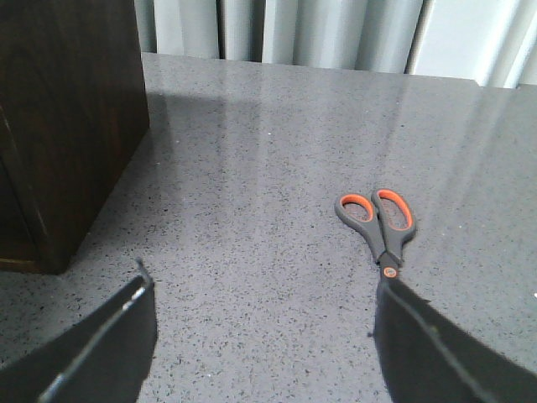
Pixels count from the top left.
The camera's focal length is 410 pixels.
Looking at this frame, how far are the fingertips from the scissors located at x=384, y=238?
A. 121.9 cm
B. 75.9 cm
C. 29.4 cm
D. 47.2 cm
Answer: C
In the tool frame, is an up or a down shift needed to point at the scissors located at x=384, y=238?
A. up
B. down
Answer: B
